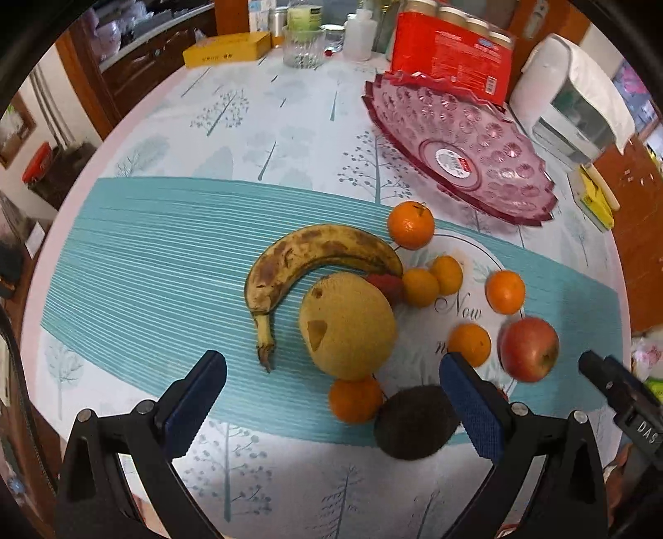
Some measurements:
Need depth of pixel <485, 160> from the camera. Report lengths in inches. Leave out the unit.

11.7

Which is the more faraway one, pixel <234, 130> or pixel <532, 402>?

pixel <234, 130>

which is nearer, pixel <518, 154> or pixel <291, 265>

pixel <291, 265>

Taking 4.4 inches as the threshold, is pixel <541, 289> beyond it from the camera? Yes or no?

yes

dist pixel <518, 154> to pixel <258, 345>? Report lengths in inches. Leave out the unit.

16.5

